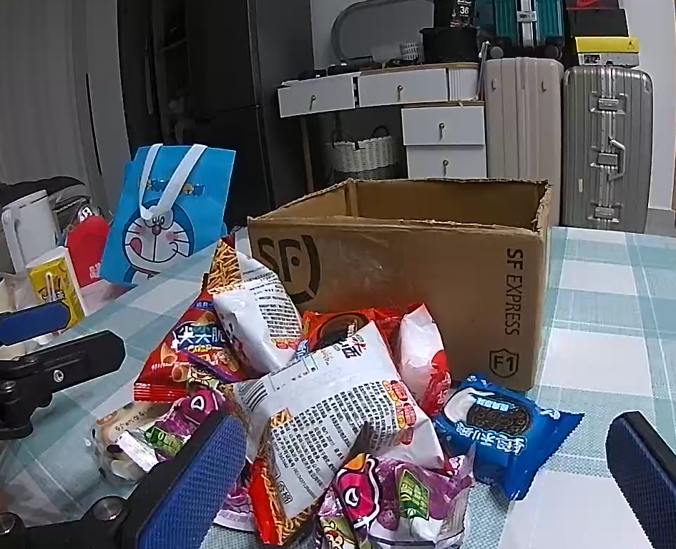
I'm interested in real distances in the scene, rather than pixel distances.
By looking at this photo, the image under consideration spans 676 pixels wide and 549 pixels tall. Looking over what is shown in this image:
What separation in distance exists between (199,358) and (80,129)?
11.632 ft

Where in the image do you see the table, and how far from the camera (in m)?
(657, 300), 0.307 m

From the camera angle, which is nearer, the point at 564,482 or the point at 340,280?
the point at 564,482

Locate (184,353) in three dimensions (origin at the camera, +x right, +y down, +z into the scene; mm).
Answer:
(-92, 45, 246)

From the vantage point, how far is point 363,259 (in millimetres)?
257

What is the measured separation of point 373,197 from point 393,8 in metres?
2.153

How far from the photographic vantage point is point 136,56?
248.8 cm

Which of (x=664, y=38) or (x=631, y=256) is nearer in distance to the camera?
(x=631, y=256)

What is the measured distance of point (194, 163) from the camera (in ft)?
2.237

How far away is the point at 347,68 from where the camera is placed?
1.967 m

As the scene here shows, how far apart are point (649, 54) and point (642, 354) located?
2223 mm

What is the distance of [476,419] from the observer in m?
0.195

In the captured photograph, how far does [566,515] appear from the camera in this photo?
15.6cm

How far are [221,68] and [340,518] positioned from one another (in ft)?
7.958

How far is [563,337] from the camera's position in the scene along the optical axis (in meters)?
0.285

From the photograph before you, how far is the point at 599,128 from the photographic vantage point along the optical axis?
4.676ft

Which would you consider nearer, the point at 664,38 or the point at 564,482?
the point at 564,482

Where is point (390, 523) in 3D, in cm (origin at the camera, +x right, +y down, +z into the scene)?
(1.5, 8.7, 13.6)

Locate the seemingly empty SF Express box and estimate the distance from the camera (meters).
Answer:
(406, 257), 0.239 meters
